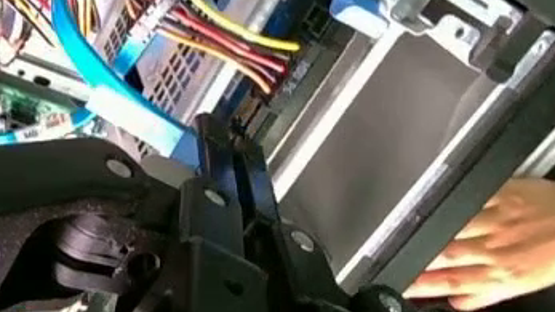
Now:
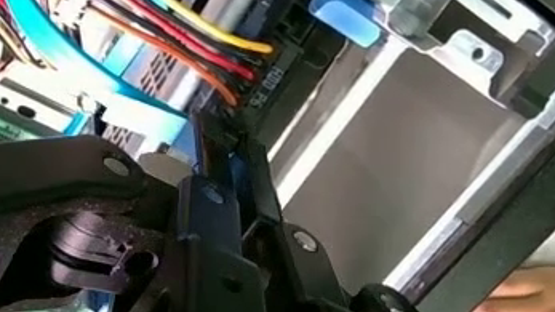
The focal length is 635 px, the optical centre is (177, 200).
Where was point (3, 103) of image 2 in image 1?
[21, 75]
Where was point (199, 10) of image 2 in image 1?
[223, 6]
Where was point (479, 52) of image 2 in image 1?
[461, 30]
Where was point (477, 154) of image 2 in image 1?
[456, 106]
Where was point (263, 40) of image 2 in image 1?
[291, 39]
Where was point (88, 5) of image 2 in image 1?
[157, 25]
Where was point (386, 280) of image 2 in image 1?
[389, 216]
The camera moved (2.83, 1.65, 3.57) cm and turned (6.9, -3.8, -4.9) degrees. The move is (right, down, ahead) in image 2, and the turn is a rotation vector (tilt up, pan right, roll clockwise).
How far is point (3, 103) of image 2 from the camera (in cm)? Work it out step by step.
Match in image 1: (21, 75)
Lens distortion: small
With the camera's turn undone = (21, 75) rotated by (-6.9, 3.8, 4.9) degrees = (75, 143)
Disparity in x = 75 - 3 = 72 px
Pixels from centre = 75 - 177 = -102 px
Depth = (focal length · move right - pixels from centre · move ahead) / disparity = (635 · 2.83 - (-102) · 3.57) / 72 = (1797.05 - (-364.14)) / 72 = 2161.19 / 72 = 30.0 cm
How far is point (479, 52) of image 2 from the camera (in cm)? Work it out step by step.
Match in image 1: (461, 30)
Lens distortion: small
With the camera's turn undone = (461, 30) rotated by (-6.9, 3.8, 4.9) degrees = (517, 132)
Disparity in y = 132 - 52 = 80 px
Pixels from centre = 132 - 200 = -68 px
Depth = (focal length · move down - pixels from centre · move ahead) / disparity = (635 · 1.65 - (-68) · 3.57) / 80 = (1047.75 - (-242.76)) / 80 = 1290.51 / 80 = 16.1 cm
